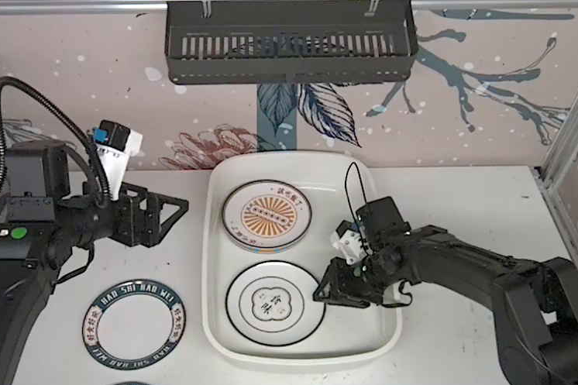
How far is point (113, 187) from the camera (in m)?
0.701
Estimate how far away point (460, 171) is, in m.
1.235
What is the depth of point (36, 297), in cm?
54.1
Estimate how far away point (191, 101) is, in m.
1.145
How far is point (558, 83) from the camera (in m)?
1.087
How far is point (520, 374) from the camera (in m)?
0.579
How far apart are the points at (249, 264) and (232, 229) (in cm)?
8.3
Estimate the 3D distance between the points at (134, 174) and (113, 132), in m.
0.592
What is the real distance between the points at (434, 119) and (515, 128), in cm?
18.2
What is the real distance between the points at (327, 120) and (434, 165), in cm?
27.6
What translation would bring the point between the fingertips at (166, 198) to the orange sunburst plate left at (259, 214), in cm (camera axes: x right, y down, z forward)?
13.4, 1.7, 34.9
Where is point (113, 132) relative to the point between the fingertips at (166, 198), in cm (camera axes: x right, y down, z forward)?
-4.6, -7.5, -11.0
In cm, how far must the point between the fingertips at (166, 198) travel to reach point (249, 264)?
31.8
